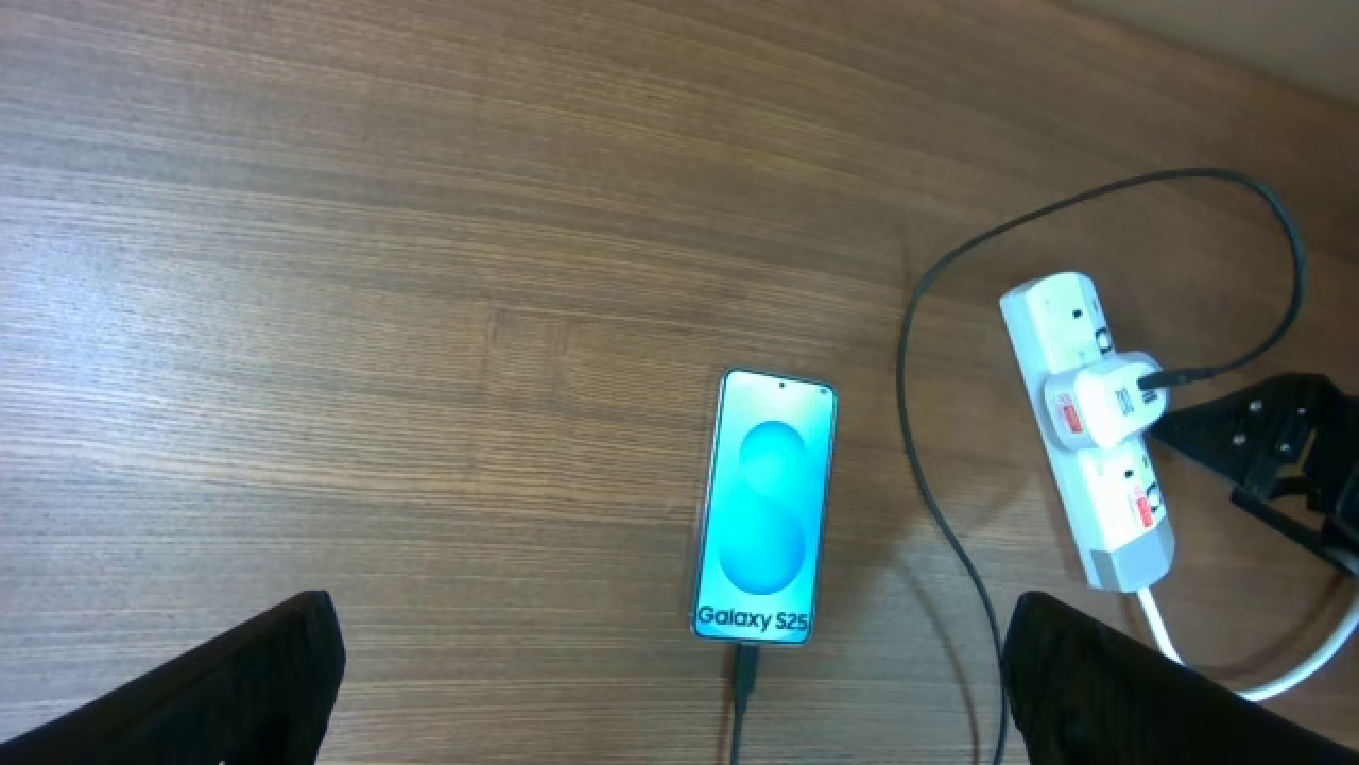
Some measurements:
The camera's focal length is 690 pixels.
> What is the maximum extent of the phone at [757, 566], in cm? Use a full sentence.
The actual length of the phone at [757, 566] is close to 14.5 centimeters.
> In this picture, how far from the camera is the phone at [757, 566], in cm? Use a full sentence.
The depth of the phone at [757, 566] is 37.5 centimeters.
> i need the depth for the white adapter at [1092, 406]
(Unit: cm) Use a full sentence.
As far as I can tell, the white adapter at [1092, 406] is 40.3 centimeters from the camera.
